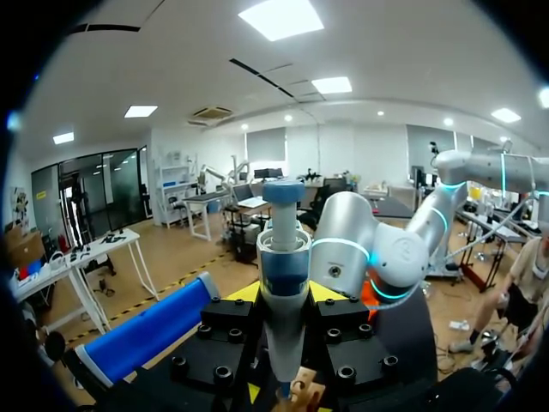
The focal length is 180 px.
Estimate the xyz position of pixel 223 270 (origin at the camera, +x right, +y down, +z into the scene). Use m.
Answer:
(-0.746, 0.705, 2.121)

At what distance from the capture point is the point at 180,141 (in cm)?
419.7

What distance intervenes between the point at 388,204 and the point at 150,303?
2972 millimetres

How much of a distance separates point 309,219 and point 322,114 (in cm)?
320.8

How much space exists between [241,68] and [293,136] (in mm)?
3631

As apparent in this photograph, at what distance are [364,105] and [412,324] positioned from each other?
3.932 metres

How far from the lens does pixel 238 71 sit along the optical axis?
6.216ft

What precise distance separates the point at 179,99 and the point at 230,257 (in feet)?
9.448

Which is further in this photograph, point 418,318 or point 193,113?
point 193,113

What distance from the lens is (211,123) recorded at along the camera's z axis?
436.6 centimetres

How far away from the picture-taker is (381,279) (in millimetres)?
255

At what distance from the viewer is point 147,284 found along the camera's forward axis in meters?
1.697

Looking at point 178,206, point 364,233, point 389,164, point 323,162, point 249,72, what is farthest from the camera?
point 323,162

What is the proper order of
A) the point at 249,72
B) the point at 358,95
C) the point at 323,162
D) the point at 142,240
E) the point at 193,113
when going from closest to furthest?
the point at 249,72 < the point at 358,95 < the point at 142,240 < the point at 193,113 < the point at 323,162

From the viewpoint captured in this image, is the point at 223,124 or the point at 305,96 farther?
the point at 223,124

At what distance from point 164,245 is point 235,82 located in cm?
307.8

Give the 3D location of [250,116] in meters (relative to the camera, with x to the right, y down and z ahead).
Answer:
(-0.808, -2.400, 3.948)

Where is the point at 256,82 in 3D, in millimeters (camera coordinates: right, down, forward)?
(-419, -2102, 2336)

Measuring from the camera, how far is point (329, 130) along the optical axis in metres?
4.744

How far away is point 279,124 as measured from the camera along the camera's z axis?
5095 mm

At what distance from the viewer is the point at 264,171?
5848 millimetres

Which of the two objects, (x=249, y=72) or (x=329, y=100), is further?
(x=329, y=100)

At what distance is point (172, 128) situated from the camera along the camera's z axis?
12.818 ft
